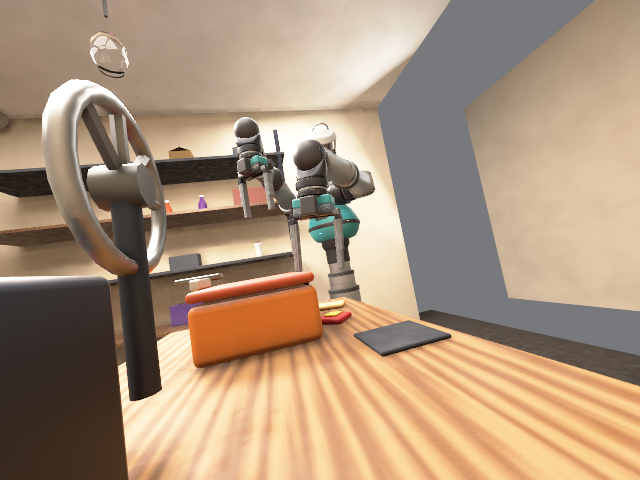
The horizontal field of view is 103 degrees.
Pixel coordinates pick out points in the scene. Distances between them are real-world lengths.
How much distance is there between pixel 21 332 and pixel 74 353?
0.033m

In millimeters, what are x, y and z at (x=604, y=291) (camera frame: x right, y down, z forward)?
(2656, 481, 2374)

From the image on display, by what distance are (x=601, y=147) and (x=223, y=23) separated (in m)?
3.272

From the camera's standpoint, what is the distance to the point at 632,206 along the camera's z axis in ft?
6.948

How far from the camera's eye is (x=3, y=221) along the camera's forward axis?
7.200 ft

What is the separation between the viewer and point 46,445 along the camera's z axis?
0.357 ft

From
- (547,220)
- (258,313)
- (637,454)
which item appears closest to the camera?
(637,454)

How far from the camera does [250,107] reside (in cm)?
271.4

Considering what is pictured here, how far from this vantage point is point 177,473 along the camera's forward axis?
0.171 m

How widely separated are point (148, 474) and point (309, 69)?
2757 mm

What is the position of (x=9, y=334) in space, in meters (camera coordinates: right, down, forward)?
(-0.123, 0.037, 0.100)

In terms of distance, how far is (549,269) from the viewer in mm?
2804

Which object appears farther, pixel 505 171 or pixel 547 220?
pixel 505 171

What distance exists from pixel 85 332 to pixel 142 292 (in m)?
0.077

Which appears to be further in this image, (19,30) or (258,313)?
(19,30)

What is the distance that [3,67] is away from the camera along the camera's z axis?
5.964ft

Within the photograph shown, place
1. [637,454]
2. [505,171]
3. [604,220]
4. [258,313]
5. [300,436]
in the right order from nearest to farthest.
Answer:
[637,454] → [300,436] → [258,313] → [604,220] → [505,171]

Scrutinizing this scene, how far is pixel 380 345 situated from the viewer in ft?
1.071

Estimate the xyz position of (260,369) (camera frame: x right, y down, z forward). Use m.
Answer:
(-0.078, 0.169, 0.332)

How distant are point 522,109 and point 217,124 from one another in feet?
10.991

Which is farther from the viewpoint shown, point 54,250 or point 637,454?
point 54,250

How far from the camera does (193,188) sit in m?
2.559

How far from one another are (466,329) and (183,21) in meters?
3.376
